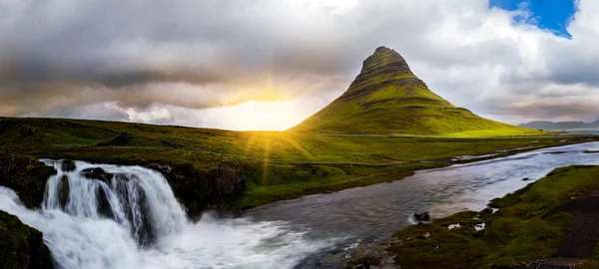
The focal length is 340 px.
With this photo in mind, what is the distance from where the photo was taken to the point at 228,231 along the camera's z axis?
124ft

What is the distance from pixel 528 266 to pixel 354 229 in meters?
18.1

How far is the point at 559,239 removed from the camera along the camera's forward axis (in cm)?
2075

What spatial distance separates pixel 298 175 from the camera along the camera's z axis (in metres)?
65.3

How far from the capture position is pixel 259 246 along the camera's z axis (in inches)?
1252

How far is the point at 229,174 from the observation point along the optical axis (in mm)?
52719

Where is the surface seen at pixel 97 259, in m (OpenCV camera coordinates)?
(-15.05, 9.33, 25.45)

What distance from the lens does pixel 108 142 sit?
7312 cm

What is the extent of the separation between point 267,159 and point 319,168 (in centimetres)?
1471

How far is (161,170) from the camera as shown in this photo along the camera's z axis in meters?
47.3

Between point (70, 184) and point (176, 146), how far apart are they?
4519 cm

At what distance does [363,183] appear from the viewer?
62.4 m

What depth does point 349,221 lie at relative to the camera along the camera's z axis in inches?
1494

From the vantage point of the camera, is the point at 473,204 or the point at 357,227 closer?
the point at 357,227

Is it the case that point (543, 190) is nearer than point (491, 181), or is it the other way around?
point (543, 190)

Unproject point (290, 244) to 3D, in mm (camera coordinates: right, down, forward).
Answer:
(-877, 10197, 31609)

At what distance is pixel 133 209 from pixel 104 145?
4003cm

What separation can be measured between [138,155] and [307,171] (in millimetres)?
30789

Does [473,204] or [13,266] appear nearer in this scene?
[13,266]

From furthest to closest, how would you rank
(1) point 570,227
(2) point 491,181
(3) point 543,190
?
1. (2) point 491,181
2. (3) point 543,190
3. (1) point 570,227

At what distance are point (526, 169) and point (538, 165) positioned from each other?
25.5 ft

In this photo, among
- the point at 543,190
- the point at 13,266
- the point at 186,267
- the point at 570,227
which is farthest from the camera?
the point at 543,190

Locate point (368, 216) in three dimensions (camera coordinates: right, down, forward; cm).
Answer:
(801, 951, 3947)
